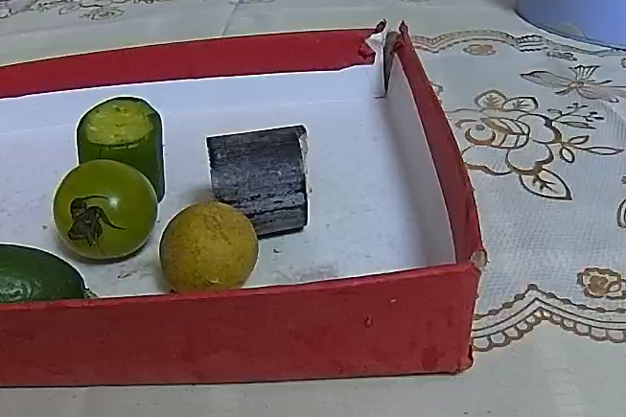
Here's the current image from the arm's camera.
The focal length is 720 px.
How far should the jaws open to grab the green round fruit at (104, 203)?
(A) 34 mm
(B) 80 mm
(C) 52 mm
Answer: A
